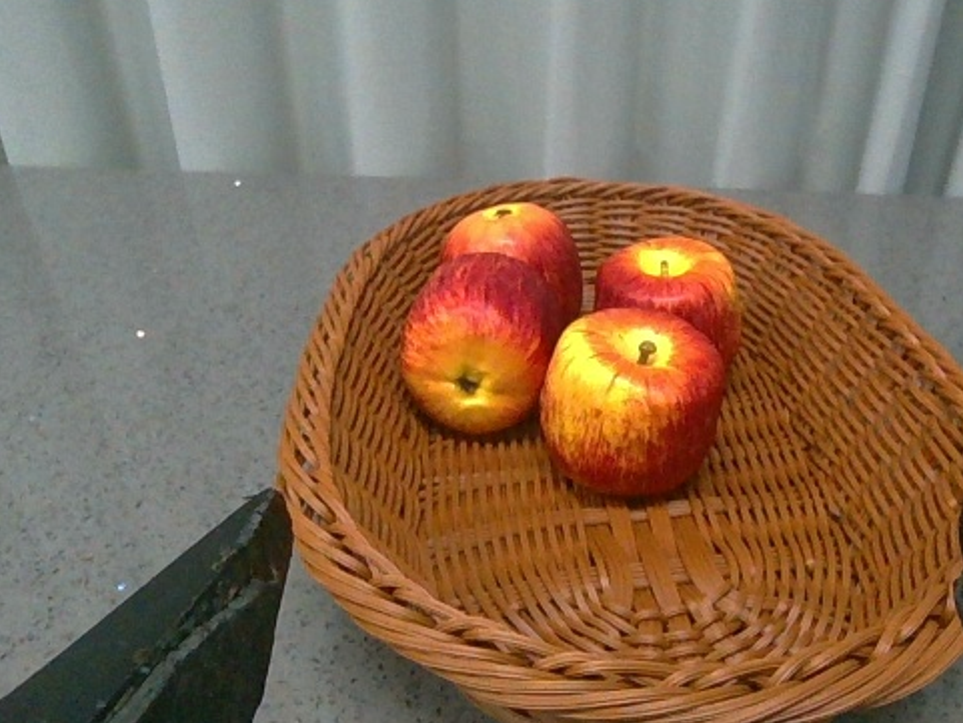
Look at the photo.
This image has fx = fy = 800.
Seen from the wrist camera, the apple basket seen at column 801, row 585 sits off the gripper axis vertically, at 14.0 cm down.
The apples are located 17.7 cm from the end effector's fingertips.
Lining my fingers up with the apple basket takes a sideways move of 8.0 cm to the right.
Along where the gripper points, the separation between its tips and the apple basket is 11.4 cm.
